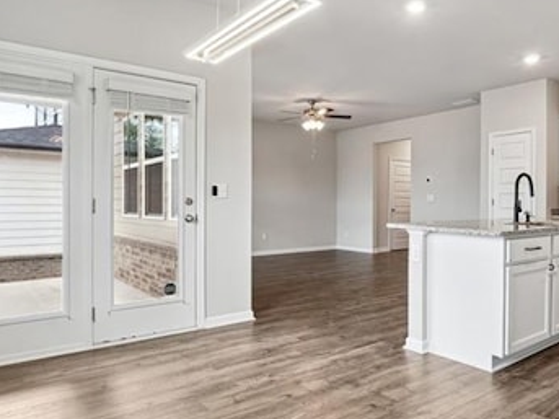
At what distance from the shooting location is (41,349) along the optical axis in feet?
11.9

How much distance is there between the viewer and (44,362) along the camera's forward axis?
3516 millimetres

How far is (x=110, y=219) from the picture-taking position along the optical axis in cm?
382

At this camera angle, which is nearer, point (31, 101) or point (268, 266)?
point (31, 101)

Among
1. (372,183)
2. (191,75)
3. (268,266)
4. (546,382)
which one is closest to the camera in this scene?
(546,382)

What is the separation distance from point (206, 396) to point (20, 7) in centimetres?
285

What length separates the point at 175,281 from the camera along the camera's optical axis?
411 centimetres

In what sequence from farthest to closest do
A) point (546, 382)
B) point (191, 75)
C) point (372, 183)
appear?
point (372, 183) > point (191, 75) > point (546, 382)

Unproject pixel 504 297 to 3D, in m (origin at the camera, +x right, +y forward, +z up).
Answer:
(1.43, 2.70, -0.56)

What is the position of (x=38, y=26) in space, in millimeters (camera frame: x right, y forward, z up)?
(-1598, 3567, 1262)

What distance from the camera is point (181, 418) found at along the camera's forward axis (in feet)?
8.19

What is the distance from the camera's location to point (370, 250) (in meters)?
9.49

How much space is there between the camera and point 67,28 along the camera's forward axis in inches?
144

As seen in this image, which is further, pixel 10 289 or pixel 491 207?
pixel 491 207

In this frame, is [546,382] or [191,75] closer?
[546,382]

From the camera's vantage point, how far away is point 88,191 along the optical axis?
3744 mm

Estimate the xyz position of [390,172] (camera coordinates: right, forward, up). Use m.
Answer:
(2.49, 9.90, 0.84)

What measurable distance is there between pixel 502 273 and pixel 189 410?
6.45 feet

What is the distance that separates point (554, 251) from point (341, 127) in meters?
7.34

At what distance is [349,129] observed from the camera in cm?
1009

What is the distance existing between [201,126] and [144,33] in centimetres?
82

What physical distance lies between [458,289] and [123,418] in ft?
6.93

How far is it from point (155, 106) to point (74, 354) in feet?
6.31
